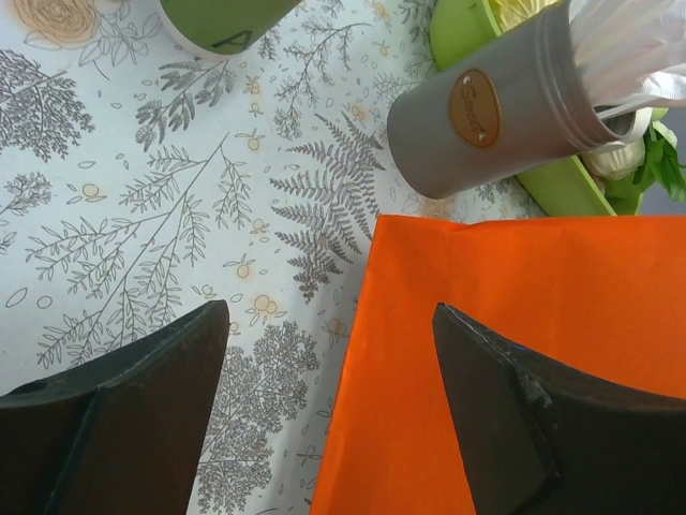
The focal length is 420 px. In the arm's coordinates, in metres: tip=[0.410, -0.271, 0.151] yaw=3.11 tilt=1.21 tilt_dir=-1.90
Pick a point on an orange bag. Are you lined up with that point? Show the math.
Orange bag: at (558, 284)
Where the gripper would land, going straight down: (202, 330)
Offset right in the image ≈ 0.138 m
Offset up in the image ≈ 0.022 m
Image right, in the arm's axes = (cos(yaw), sin(yaw)) = (cos(3.11), sin(3.11)) = (-1.000, 0.032)
Image up, in the arm's axes = (-sin(yaw), cos(yaw)) = (-0.032, -1.000)
Move = offset right × image right + offset up × image up = 0.138 × (-1.000, 0.032) + 0.022 × (-0.032, -1.000) = (-0.139, -0.018) m
Goal = tip + move = (0.410, -0.271) + (-0.139, -0.018) = (0.271, -0.289) m
Length of the move = √((-0.139)² + (-0.018)²) = 0.140 m
Lined up (within 0.02 m)? 0.140 ≥ 0.02, so no
